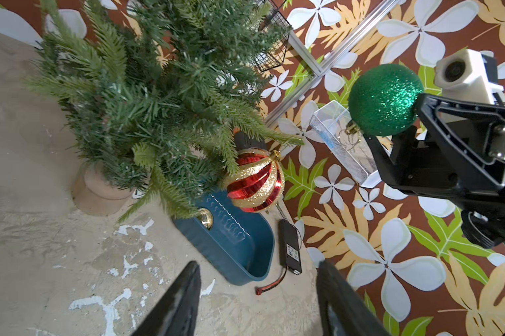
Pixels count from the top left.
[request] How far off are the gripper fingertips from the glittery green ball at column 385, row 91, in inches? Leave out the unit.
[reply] 6.1
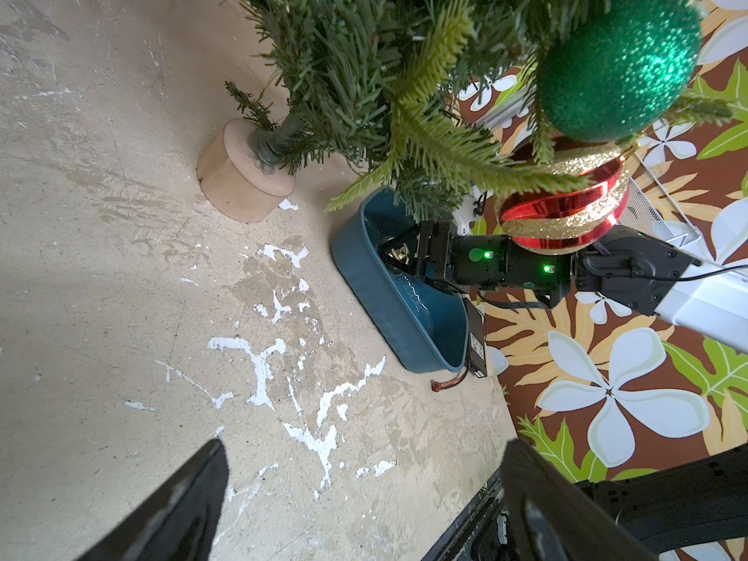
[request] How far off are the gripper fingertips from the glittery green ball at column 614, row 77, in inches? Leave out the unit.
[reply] 6.6
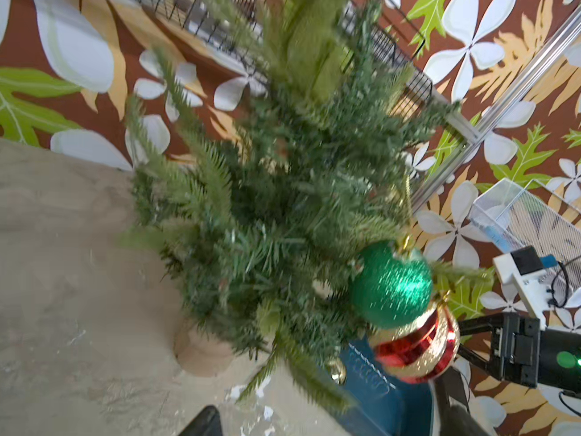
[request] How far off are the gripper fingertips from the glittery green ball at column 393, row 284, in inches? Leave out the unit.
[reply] 4.1
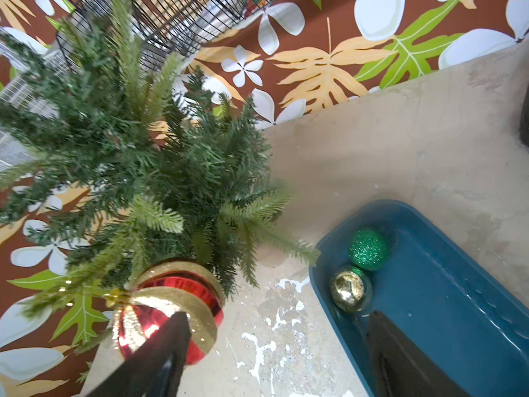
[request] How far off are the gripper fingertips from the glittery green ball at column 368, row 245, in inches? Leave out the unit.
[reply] 9.4
